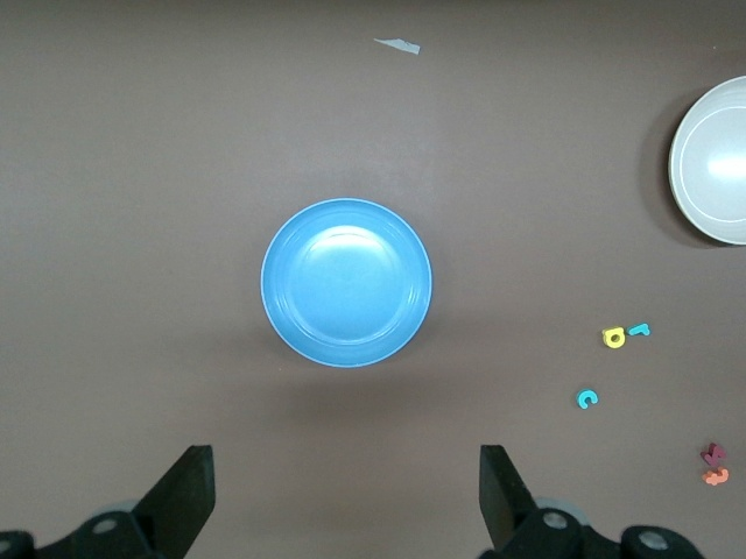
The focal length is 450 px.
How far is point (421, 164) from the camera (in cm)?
53.8
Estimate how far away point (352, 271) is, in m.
0.542
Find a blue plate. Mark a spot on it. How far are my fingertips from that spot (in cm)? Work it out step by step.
Where the fingertips would meet: pixel (348, 455), depth ≈ 16.4 cm
Blue plate: pixel (345, 268), depth ≈ 54.1 cm
Ahead = object depth - fingertip depth = 54.1 - 16.4 = 37.7 cm
Right of the fingertips ≈ -2.7 cm
Down from the fingertips ≈ -8.1 cm
Distance = sqrt(ahead^2 + right^2 + down^2) = sqrt(37.7^2 + (-2.7)^2 + (-8.1)^2) = 38.7 cm
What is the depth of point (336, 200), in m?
0.515
